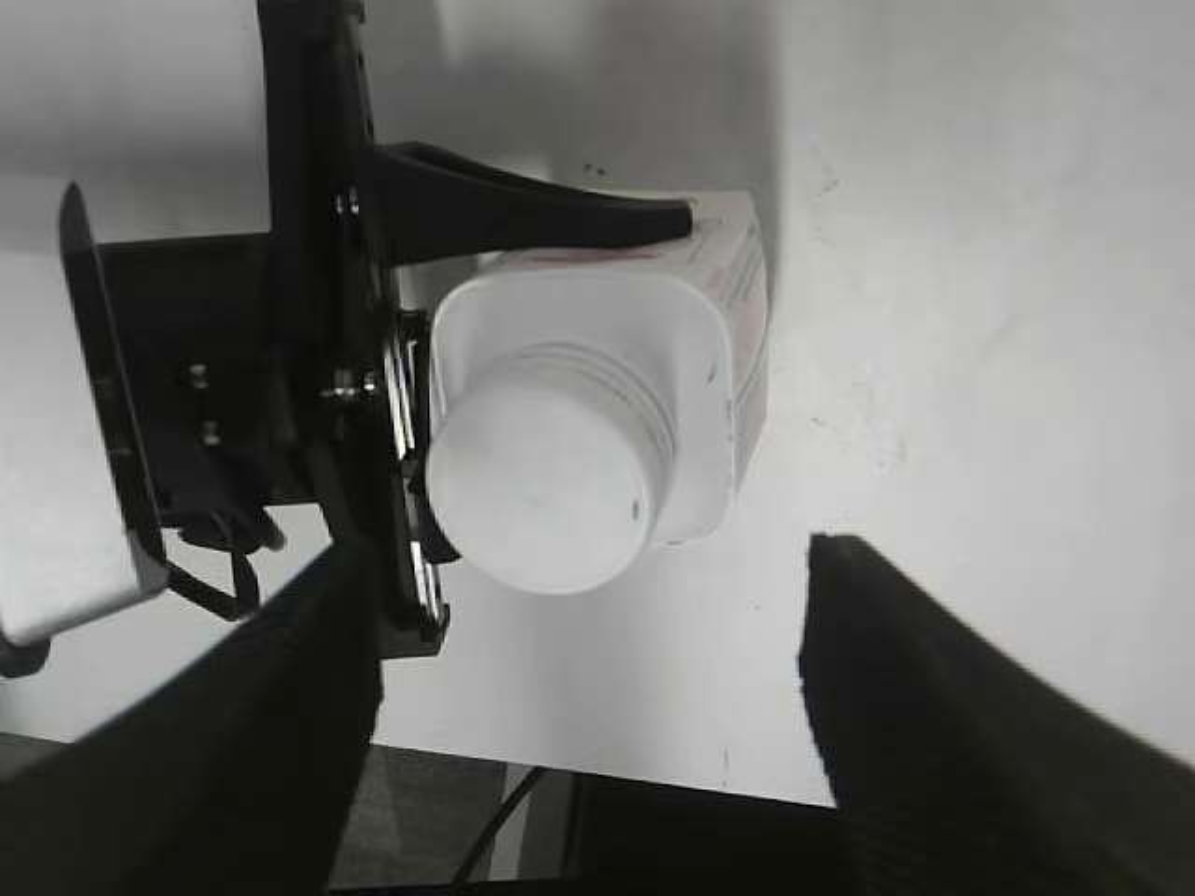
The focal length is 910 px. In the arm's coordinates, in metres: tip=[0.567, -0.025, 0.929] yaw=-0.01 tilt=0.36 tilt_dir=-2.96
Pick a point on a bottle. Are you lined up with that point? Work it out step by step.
Bottle: pixel (719, 357)
Spot straight below the gripper: (661, 476)
Error right in the picture: about 0.003 m
Error up in the picture: about 0.011 m
Picture right, in the arm's axes = (cos(yaw), sin(yaw)) = (cos(-0.01), sin(-0.01)) = (1.000, -0.010)
Picture up, in the arm's axes = (-sin(yaw), cos(yaw)) = (0.010, 1.000)
Move = error right * picture right + error up * picture up = 0.003 * (1.000, -0.010) + 0.011 * (0.010, 1.000) = (0.003, 0.011) m
Target = tip + move = (0.567, -0.025) + (0.003, 0.011) = (0.570, -0.014) m
Length of the move = sqrt(0.003^2 + 0.011^2) = 0.011 m
Lined up (within 0.02 m)? 0.011 < 0.02, so yes
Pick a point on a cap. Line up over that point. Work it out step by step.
Cap: pixel (544, 490)
Spot straight below the gripper: (661, 476)
Error right in the picture: about -0.018 m
Error up in the picture: about -0.002 m
Picture right, in the arm's axes = (cos(yaw), sin(yaw)) = (cos(-0.01), sin(-0.01)) = (1.000, -0.010)
Picture up, in the arm's axes = (-sin(yaw), cos(yaw)) = (0.010, 1.000)
Move = error right * picture right + error up * picture up = -0.018 * (1.000, -0.010) + (-0.002) * (0.010, 1.000) = (-0.018, -0.002) m
Target = tip + move = (0.567, -0.025) + (-0.018, -0.002) = (0.549, -0.027) m
Length of the move = sqrt((-0.018)^2 + (-0.002)^2) = 0.018 m
Already lined up (within 0.02 m)? 0.018 < 0.02, so yes
